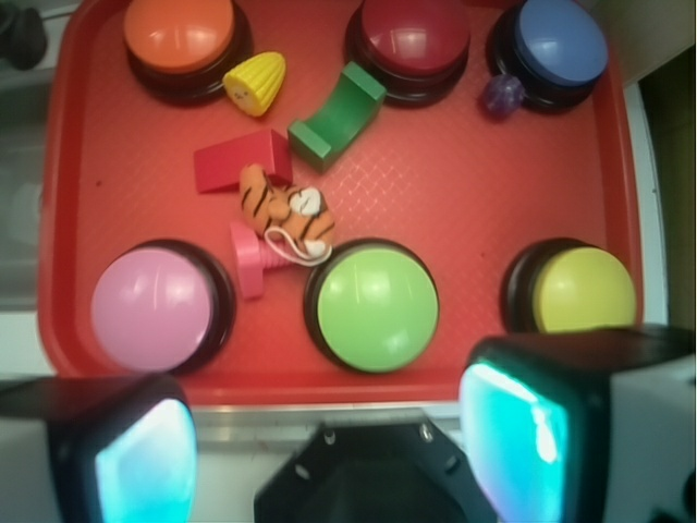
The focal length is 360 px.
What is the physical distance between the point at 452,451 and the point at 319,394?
0.092 meters

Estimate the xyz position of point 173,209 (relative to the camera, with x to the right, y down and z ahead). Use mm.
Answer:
(-104, -38, 236)

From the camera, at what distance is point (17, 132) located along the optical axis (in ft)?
0.797

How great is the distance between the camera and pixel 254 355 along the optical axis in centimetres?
23.5

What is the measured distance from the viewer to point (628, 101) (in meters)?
0.276

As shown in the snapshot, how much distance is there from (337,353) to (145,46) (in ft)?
0.728

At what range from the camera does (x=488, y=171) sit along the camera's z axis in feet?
0.831

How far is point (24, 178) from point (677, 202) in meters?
0.506

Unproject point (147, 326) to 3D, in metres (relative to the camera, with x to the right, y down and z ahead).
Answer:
(-0.104, 0.034, 0.201)

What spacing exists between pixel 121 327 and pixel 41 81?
205 millimetres

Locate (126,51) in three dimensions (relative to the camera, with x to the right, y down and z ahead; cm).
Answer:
(-13.7, -14.5, 22.8)

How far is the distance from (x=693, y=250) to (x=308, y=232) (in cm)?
30.6

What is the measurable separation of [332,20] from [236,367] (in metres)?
0.253

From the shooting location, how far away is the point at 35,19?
9.49 inches

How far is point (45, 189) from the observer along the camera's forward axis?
0.728ft

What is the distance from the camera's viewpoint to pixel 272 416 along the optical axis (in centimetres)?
22.9

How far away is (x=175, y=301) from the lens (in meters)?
0.203

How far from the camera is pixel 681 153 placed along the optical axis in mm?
259
